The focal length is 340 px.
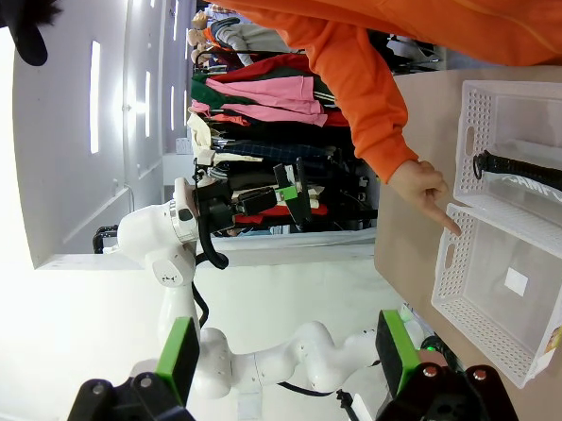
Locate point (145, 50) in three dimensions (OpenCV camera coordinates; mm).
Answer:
(-2176, -2600, 4854)

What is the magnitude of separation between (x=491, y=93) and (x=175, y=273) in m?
0.663

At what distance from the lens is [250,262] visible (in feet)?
6.962

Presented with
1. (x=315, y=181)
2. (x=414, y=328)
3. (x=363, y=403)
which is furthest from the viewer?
(x=315, y=181)

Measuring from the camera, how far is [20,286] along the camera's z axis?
177.5cm

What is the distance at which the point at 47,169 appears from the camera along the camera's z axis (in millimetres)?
2045

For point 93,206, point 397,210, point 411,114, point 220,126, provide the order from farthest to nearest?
point 93,206 → point 220,126 → point 397,210 → point 411,114

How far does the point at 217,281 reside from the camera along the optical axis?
207.6 cm

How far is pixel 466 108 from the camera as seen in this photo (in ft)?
1.690

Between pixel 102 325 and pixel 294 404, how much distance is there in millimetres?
1450

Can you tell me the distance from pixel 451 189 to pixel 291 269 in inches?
60.45

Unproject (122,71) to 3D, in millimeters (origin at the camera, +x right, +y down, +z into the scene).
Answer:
(-1987, -1762, 3762)

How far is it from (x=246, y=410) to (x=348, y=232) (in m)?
1.578

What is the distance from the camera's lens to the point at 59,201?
2228 mm

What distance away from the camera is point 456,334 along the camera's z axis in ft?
2.113

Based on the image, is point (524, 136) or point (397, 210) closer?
point (524, 136)

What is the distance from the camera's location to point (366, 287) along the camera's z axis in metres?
2.235

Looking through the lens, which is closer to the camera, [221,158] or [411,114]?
[411,114]

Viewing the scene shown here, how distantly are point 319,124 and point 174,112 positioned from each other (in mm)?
5458

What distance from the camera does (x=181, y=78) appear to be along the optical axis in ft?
21.340

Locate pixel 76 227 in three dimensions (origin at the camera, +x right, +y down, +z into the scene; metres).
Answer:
(-1.723, 0.135, 2.535)

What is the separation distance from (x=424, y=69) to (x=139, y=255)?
6.784ft

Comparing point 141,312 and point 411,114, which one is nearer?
point 411,114
